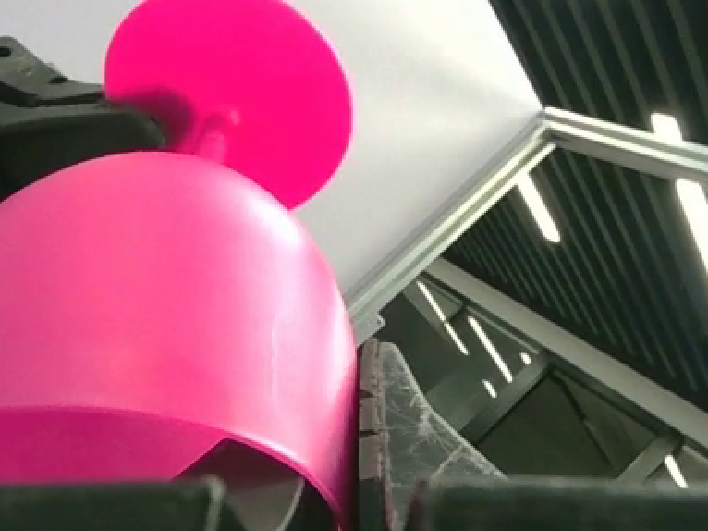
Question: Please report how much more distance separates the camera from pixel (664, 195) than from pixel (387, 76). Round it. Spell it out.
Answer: Two hundred twenty-seven centimetres.

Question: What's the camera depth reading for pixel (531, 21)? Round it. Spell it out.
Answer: Three hundred six centimetres.

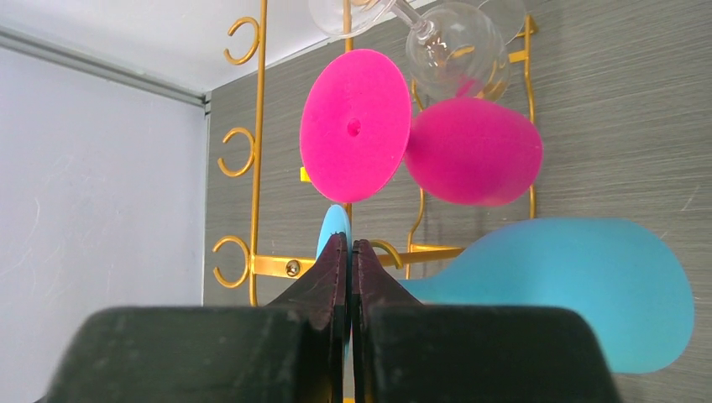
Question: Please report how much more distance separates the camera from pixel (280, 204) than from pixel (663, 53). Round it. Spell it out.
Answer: Thirty-four centimetres.

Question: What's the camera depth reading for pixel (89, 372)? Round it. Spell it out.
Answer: Three centimetres.

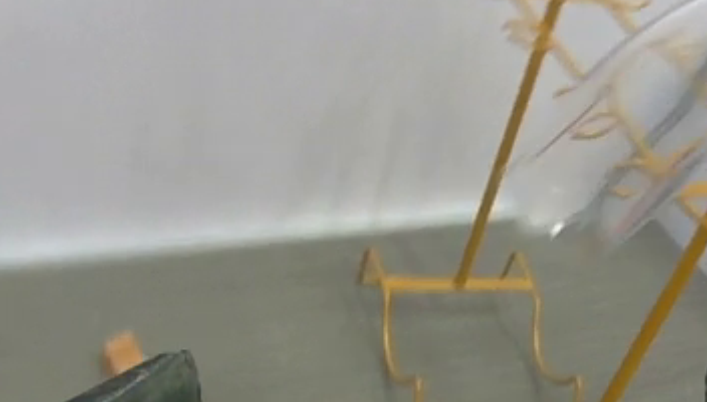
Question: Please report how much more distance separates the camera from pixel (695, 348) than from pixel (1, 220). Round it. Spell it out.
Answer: Thirteen centimetres.

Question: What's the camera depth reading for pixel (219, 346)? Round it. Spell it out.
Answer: Seventy-three centimetres.

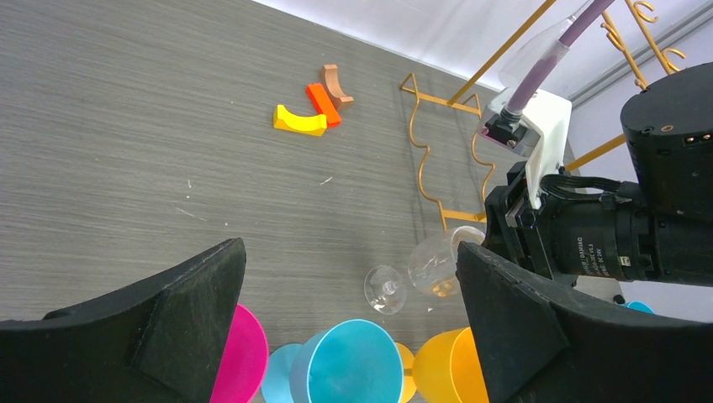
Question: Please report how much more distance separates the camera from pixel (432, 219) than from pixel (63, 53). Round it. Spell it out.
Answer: Sixteen centimetres.

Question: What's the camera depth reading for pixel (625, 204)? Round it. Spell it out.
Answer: Twenty-two centimetres.

